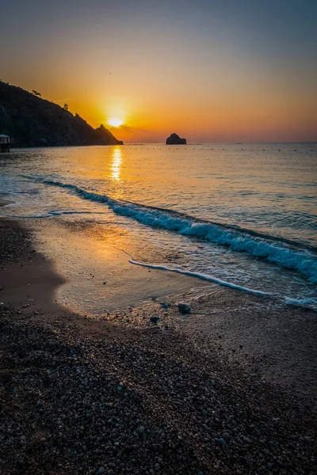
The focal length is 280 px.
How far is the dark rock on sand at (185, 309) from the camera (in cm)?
671.3
